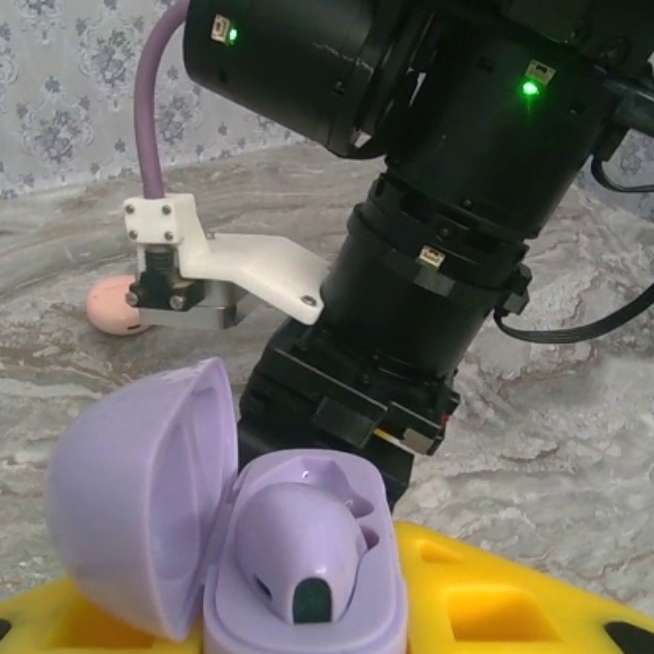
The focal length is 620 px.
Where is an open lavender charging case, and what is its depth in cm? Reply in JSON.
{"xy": [304, 651], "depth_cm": 5.1}
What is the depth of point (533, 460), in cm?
36.2
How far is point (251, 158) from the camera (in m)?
0.648
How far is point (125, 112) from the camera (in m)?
0.581
